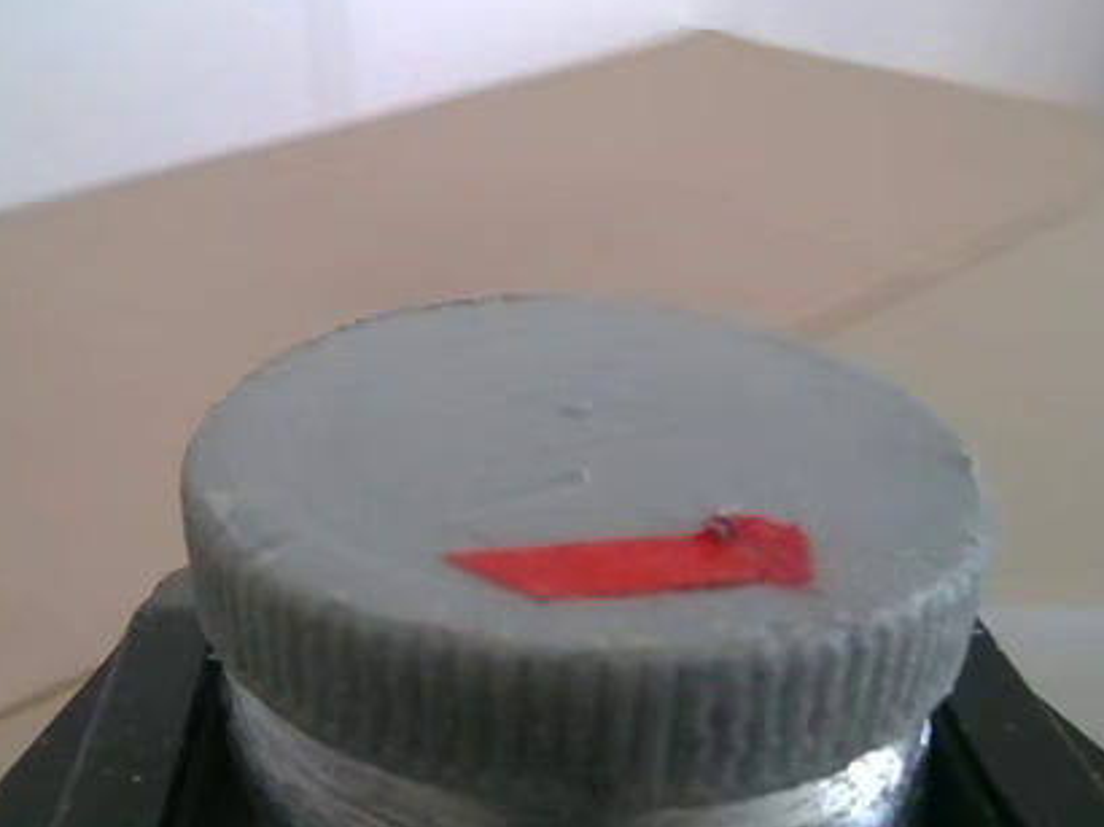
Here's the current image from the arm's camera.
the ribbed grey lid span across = 44 millimetres
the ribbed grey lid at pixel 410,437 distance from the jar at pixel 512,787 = 23 millimetres
